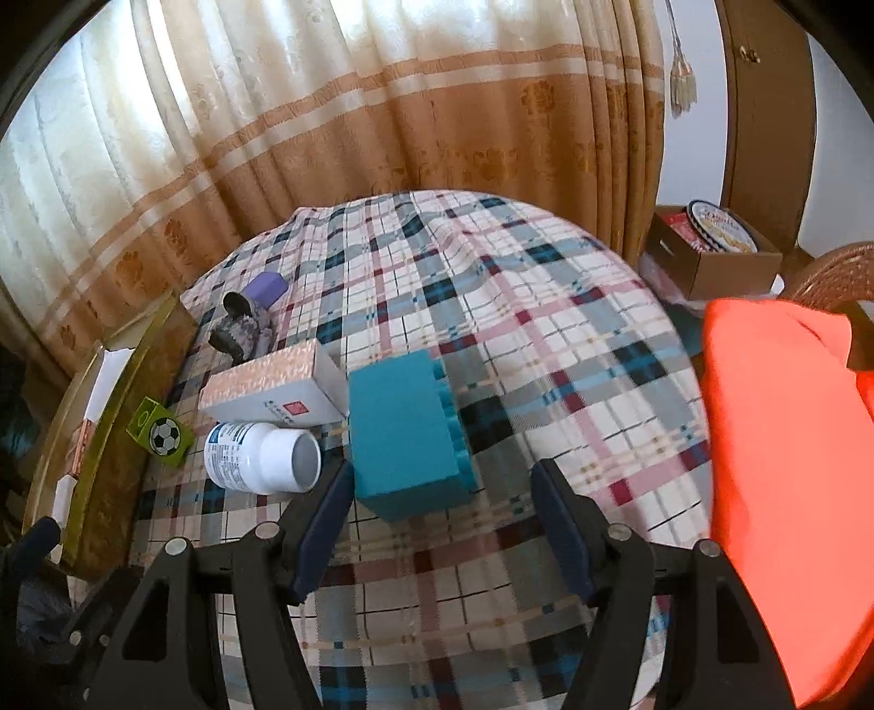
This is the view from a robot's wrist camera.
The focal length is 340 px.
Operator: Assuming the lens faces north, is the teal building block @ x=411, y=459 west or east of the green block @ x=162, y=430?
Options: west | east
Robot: east
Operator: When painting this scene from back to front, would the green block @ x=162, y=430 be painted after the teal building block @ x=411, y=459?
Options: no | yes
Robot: no
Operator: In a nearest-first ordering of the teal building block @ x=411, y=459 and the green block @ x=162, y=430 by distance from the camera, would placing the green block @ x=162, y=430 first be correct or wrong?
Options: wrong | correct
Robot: wrong
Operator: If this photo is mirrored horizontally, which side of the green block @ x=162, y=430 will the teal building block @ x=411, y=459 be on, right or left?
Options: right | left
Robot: left
